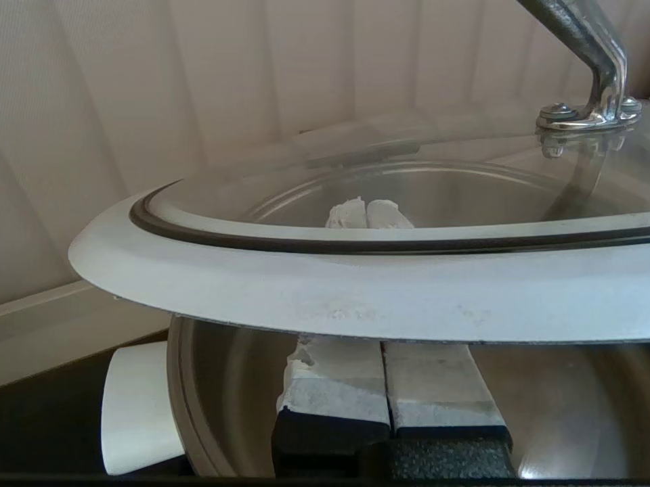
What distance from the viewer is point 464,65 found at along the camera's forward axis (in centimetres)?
48.3

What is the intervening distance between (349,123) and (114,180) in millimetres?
238

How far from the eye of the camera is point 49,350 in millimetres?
400

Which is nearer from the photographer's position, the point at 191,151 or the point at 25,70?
the point at 25,70

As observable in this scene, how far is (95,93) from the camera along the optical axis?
36.0 cm

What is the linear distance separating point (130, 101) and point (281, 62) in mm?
137

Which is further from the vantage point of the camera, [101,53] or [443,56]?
[443,56]

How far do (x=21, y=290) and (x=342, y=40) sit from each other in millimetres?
393

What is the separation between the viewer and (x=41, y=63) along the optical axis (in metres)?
0.334

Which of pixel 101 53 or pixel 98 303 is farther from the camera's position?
pixel 98 303

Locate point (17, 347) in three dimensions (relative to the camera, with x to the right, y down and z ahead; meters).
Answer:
(-0.283, 0.096, 0.403)

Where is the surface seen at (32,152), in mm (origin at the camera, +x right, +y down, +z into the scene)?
(-243, -76, 366)

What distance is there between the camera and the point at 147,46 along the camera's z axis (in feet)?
1.167

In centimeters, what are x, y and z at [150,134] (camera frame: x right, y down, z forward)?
(-15.6, -9.8, 39.6)

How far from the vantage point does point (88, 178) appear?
0.396m

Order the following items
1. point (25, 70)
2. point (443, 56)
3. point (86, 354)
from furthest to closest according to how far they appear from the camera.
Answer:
1. point (443, 56)
2. point (86, 354)
3. point (25, 70)

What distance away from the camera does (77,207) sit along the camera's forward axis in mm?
407

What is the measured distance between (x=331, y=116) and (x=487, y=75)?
195 millimetres

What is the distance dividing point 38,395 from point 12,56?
0.864 feet

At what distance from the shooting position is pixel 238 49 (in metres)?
0.385

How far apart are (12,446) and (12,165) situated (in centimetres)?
22.1

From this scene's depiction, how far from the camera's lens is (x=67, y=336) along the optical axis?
1.354ft

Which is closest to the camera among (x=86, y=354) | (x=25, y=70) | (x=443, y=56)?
(x=25, y=70)
